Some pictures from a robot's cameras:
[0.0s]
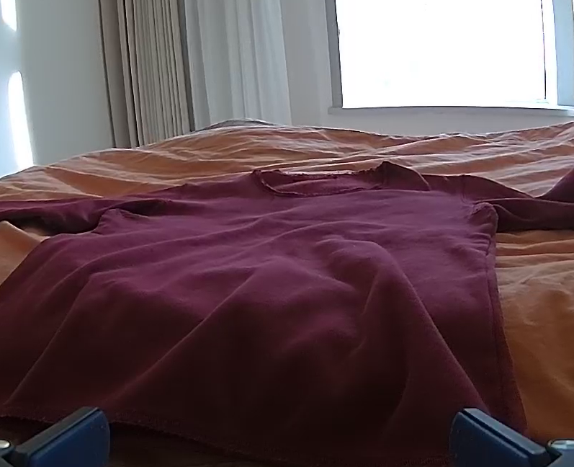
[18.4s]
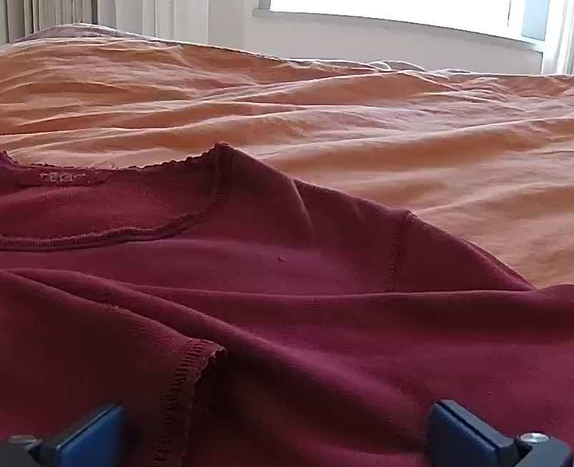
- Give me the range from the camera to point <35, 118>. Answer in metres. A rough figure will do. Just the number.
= 0.4
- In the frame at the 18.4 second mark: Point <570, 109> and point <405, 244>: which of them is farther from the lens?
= point <570, 109>
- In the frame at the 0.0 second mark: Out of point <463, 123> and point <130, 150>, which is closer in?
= point <130, 150>
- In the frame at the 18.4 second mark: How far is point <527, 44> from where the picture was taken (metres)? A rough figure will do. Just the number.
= 2.4
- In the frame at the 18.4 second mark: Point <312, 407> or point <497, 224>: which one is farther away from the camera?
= point <497, 224>
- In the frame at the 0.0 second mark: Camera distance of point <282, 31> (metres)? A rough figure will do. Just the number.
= 2.9
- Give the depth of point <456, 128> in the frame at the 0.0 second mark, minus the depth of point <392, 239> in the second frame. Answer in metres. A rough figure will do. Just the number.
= 2.7
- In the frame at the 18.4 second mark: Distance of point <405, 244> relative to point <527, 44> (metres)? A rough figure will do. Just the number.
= 2.6
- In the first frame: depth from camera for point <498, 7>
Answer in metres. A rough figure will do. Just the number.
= 3.2
